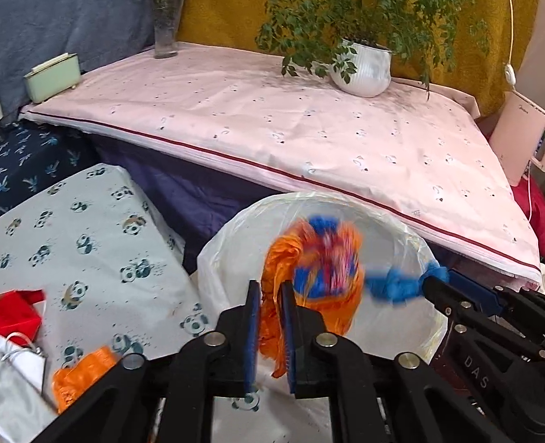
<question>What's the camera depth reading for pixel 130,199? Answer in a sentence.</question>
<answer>Its depth is about 0.33 m.</answer>
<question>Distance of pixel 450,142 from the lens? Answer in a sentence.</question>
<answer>It's 0.48 m away.</answer>
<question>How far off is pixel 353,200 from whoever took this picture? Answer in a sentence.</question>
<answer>That's 0.32 m.</answer>
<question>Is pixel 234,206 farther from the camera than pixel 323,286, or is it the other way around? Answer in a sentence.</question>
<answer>Pixel 234,206 is farther.</answer>
